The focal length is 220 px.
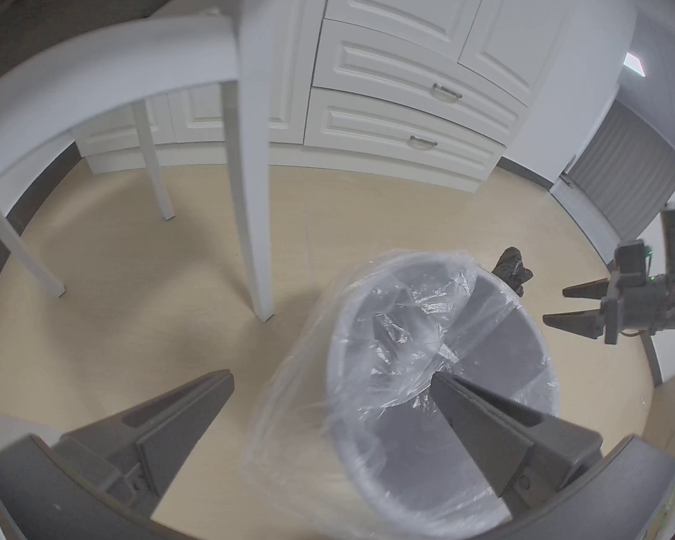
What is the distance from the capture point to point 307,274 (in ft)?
1.47

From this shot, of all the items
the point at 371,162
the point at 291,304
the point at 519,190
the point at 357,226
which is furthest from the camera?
the point at 519,190

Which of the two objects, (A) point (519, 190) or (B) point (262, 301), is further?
(A) point (519, 190)

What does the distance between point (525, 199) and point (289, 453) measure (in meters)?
1.73

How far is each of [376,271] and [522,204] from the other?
1459 millimetres

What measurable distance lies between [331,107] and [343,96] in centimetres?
4.4

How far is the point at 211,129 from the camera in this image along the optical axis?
1.696ft

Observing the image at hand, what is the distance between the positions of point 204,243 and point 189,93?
43.2 centimetres

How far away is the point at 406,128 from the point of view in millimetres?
616

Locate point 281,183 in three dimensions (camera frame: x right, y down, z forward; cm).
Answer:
(-16.8, -26.1, 61.9)

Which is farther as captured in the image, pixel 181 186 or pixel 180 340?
pixel 181 186

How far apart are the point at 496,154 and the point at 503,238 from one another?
348 millimetres

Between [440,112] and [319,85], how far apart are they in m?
0.39

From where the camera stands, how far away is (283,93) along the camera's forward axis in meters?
0.48

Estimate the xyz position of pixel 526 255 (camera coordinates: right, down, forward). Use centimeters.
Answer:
(75.1, -5.4, 71.1)

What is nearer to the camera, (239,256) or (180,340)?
(180,340)

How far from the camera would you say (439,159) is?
726 mm

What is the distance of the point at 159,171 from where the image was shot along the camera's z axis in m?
0.36

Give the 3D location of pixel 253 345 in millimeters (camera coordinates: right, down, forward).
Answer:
(-138, 126, 339)

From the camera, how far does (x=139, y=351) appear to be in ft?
0.90

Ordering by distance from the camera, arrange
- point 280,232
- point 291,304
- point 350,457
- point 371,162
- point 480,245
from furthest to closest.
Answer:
point 371,162, point 480,245, point 280,232, point 291,304, point 350,457

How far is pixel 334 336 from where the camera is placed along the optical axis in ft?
0.44

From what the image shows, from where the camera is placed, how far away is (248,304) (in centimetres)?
37.9
